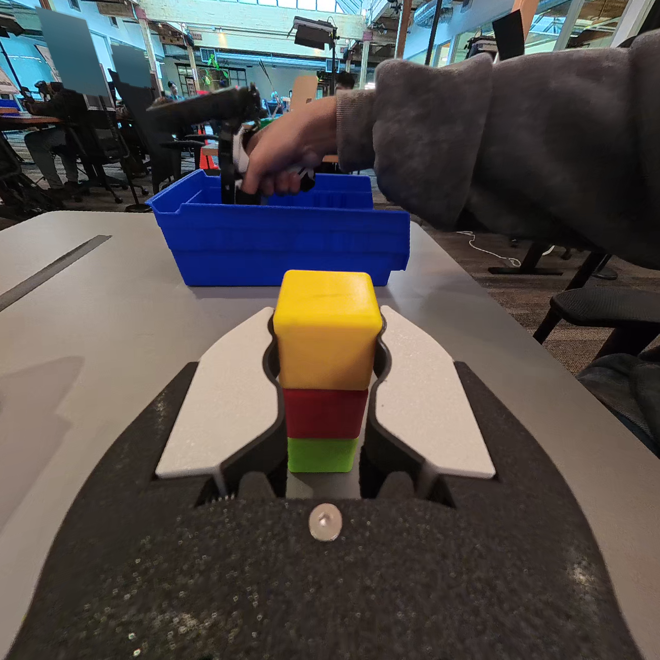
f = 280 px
Question: Which one's nearer, pixel (424, 131) or pixel (2, 145)?
Answer: pixel (424, 131)

Question: How far is pixel (424, 131) to pixel (341, 75)? (Unit: millimetres)
Answer: approx. 3980 millimetres

Question: Pixel (341, 75) is how far from the camera? (Unit: millimetres)
Answer: approx. 3177 millimetres

Question: Given pixel (486, 356) and pixel (263, 330), return the one closer to the camera.
Answer: pixel (263, 330)

Question: So how far away from us is pixel (385, 578) in this picture? (Unit: millimetres)
Answer: approx. 43 millimetres

Question: What's the distance to pixel (642, 416) from the camera position? (Unit: millimetres)
Answer: approx. 322 millimetres

